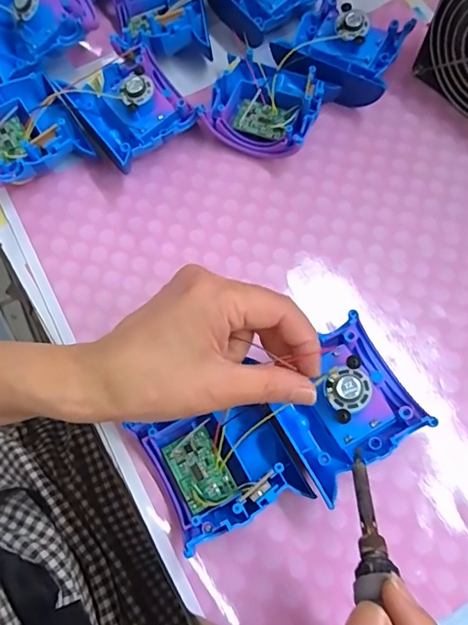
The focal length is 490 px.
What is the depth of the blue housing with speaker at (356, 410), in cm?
29.2
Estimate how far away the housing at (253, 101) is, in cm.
38.4
